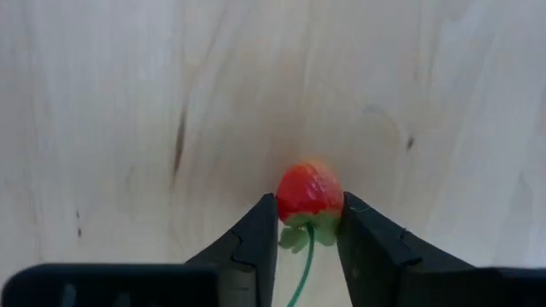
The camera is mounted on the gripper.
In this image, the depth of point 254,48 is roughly 100mm.
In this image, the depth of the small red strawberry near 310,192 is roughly 91mm.
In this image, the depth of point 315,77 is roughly 104mm.
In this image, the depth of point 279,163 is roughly 107mm.
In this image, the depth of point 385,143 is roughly 110mm.
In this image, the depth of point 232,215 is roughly 109mm.
